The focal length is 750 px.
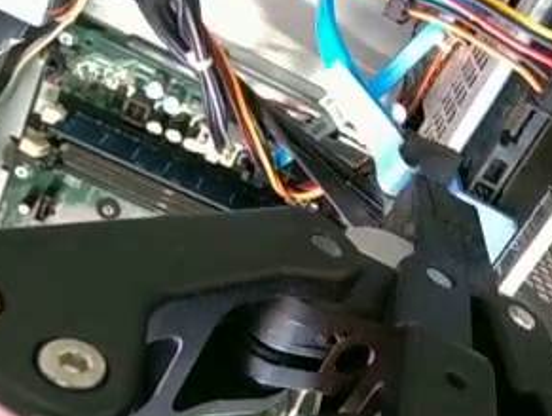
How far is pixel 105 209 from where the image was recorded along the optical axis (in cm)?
39.6

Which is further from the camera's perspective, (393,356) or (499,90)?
(499,90)

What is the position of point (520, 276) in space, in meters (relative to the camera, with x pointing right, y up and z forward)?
(0.078, -0.021, 0.230)

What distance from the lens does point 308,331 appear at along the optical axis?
10.9 cm

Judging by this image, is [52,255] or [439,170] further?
[439,170]

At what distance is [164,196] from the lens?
1.221 ft

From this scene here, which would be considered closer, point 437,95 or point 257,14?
point 437,95

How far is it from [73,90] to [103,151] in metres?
0.04

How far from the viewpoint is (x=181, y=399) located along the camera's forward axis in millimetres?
104

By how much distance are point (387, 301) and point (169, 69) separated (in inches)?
10.51

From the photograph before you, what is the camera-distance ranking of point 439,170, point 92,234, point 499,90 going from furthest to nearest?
point 499,90, point 439,170, point 92,234

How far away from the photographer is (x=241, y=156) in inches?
14.26

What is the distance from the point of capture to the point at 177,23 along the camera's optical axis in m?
0.29

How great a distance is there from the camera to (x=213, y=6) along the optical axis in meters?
0.36

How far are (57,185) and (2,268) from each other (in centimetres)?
32.0

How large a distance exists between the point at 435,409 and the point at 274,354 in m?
0.03

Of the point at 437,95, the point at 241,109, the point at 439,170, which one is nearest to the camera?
the point at 439,170

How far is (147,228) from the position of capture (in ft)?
0.33

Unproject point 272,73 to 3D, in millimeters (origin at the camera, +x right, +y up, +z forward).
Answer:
(-1, 64, 370)

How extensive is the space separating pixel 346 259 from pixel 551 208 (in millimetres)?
132

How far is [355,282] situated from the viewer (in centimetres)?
11.4

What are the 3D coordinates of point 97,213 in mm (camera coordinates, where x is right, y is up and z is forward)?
(-89, -4, 399)

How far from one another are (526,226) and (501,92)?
0.04m
